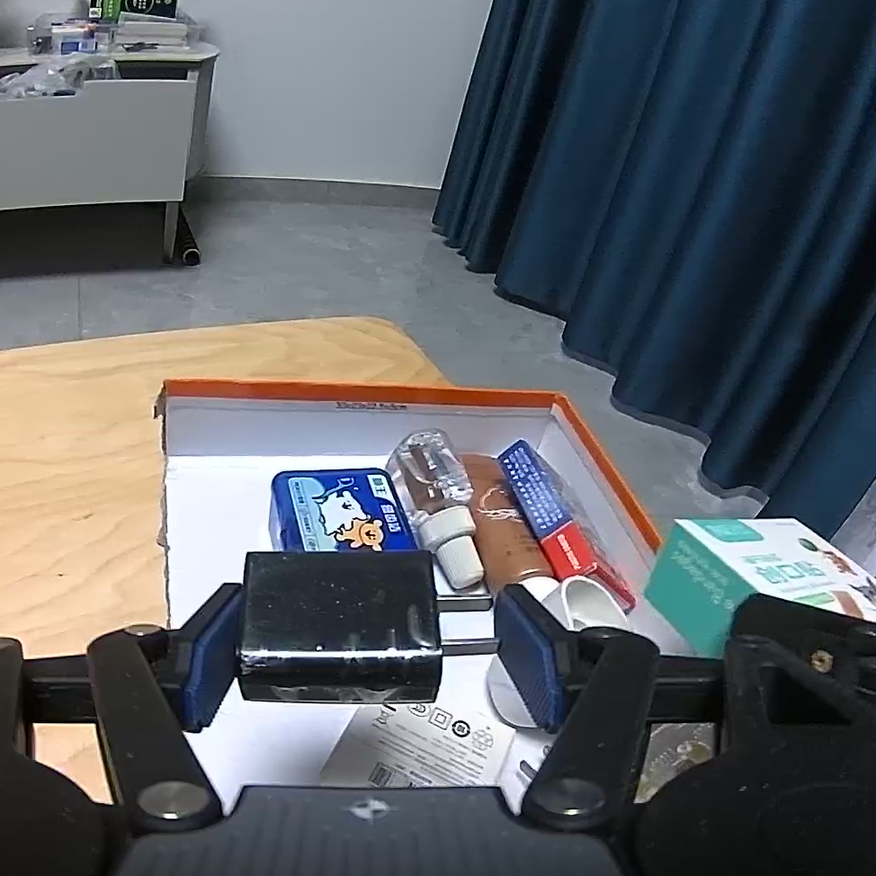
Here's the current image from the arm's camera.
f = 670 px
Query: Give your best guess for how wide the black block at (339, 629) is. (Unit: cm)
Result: 4.2
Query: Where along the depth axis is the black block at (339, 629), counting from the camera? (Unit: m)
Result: 0.135
